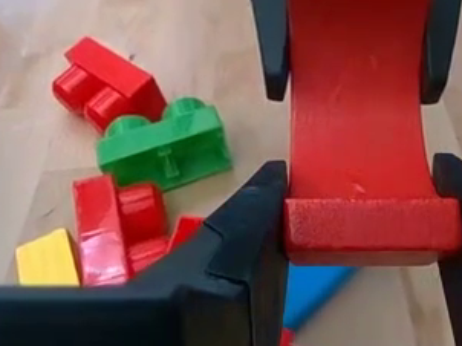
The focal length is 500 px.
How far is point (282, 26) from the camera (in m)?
0.10
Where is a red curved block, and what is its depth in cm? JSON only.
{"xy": [367, 215], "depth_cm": 8.2}
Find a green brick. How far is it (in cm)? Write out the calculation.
Position in the image: (170, 152)
Edges: (99, 168), (222, 129)
Size in the image = √((222 − 99)² + (168 − 129)²) = 129 px
Actual size ≈ 6.2 cm
Distance = focal length × actual size ÷ size in the image = 500 × 6.2 ÷ 129 = 24.0 cm
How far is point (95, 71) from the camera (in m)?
0.28
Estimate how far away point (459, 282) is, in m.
0.08
